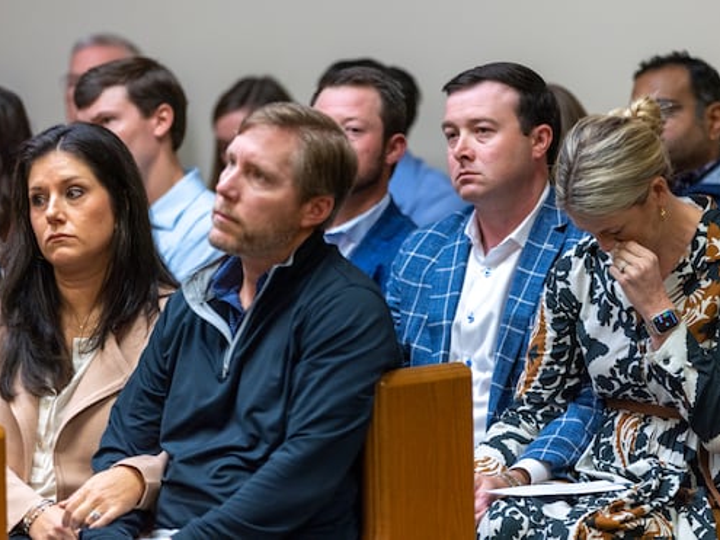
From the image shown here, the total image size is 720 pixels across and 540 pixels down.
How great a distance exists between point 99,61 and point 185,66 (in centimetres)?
58

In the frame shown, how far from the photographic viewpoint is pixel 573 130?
5412 mm

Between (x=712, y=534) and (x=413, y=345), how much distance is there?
4.32 feet

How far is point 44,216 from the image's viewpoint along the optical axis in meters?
6.05

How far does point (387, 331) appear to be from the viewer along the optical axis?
5.11m

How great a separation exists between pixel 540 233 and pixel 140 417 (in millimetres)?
1161

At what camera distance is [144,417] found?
552 centimetres

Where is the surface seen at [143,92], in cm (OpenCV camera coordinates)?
(-63, -51, 885)

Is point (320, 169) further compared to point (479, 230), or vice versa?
point (479, 230)

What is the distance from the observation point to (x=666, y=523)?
17.4 ft

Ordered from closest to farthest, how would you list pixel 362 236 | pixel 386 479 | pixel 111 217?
pixel 386 479 → pixel 111 217 → pixel 362 236

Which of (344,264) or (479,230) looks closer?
(344,264)

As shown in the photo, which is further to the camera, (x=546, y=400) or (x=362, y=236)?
(x=362, y=236)

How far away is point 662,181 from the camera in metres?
5.37

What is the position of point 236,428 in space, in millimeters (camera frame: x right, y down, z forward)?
(-211, 270, 5216)

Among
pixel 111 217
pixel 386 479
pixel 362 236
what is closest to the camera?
pixel 386 479

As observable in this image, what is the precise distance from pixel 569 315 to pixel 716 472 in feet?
1.44

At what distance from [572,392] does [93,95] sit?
3.32 meters

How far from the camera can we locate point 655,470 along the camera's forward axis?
5400 millimetres

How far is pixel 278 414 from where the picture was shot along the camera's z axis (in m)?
5.11

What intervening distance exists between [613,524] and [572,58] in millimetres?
3896

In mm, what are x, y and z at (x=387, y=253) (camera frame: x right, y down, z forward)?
(68, -39, 7547)

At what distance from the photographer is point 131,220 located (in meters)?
6.19
